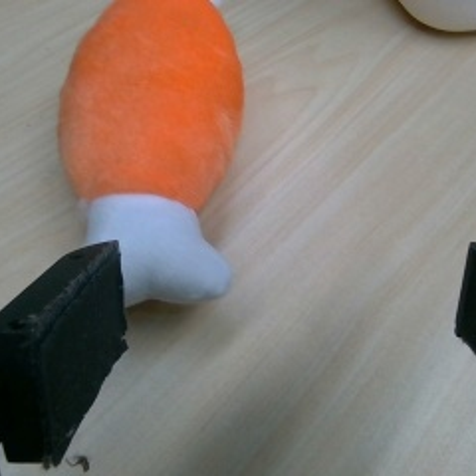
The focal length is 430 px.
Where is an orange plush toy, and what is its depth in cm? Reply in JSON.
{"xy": [149, 119], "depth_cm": 14.9}
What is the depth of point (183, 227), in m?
0.142
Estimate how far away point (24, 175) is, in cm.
19.1
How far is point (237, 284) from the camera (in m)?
0.170
